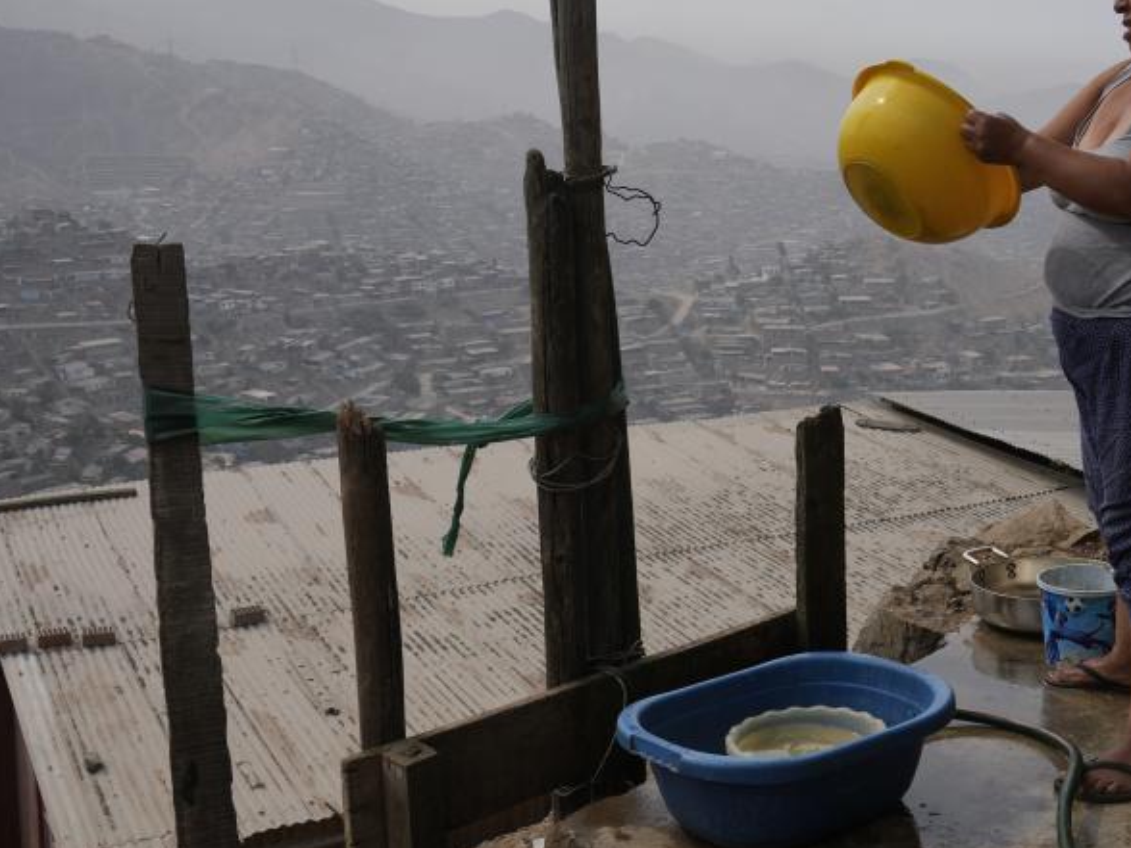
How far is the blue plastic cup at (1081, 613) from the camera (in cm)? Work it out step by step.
Opposite edges: (1076, 559), (1076, 662)
Actual span ≈ 29.4 cm
Span in pixels = 662 - 559 = 103 px
Focal length ≈ 1330 px
Depth = focal length × actual span / span in pixels = 1330 × 29.4 / 103 = 379.6 cm
